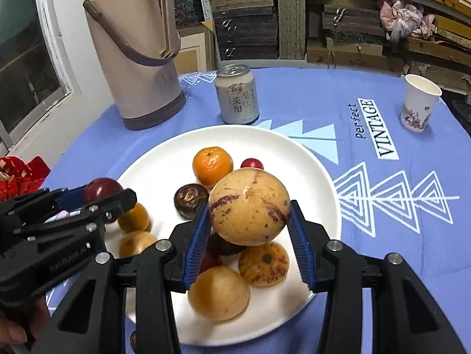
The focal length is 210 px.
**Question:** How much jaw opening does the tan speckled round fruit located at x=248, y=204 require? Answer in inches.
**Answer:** Roughly 1.7 in

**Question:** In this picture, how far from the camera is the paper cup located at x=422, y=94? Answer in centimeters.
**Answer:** Roughly 23.0 cm

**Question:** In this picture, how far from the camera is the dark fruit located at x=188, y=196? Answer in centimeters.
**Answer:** Roughly 20.7 cm

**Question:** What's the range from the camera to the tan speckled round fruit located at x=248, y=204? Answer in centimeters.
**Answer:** Roughly 10.0 cm

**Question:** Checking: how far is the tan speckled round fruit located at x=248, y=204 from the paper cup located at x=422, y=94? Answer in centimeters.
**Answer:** Roughly 32.1 cm

